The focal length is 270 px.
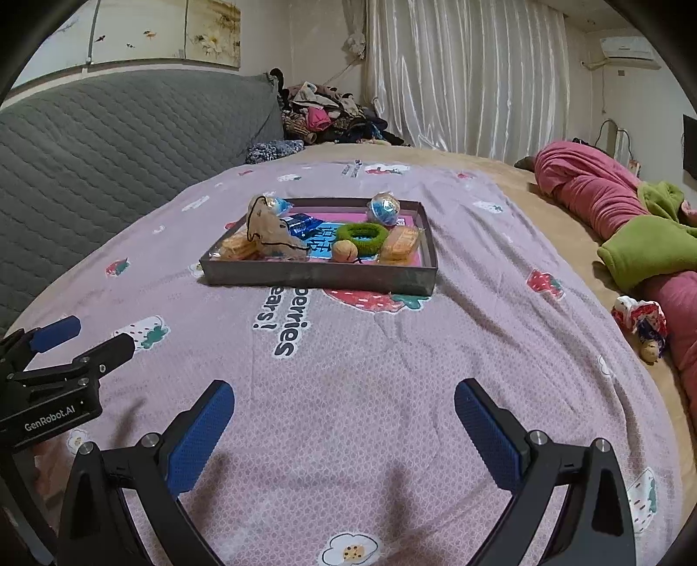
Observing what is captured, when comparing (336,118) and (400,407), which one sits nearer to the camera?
(400,407)

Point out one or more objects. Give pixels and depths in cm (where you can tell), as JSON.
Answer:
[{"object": "bed", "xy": [392, 370], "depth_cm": 20.1}, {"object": "grey quilted headboard", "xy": [109, 144]}, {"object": "tray", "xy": [318, 275], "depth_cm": 30.3}, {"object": "wall air conditioner", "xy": [627, 48]}]

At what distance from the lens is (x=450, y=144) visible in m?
2.060

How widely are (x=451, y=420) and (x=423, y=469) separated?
42 mm

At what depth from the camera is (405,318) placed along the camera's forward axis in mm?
258

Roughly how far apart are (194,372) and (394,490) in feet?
0.609

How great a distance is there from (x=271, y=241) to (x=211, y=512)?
287 mm

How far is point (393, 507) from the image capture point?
4.76 inches

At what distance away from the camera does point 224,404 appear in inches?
3.99

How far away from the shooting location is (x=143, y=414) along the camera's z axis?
0.162m

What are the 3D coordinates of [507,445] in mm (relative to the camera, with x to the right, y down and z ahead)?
(51, 44, 64)

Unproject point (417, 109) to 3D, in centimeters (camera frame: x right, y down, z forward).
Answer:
(65.0, -176.6, 188.6)

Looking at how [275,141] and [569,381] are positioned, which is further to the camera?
[275,141]

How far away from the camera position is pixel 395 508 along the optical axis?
0.120 meters

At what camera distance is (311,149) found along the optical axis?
1352 millimetres

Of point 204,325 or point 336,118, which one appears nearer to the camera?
point 204,325

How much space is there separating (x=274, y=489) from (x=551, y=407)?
0.210 meters

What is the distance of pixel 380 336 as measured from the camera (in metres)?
0.234
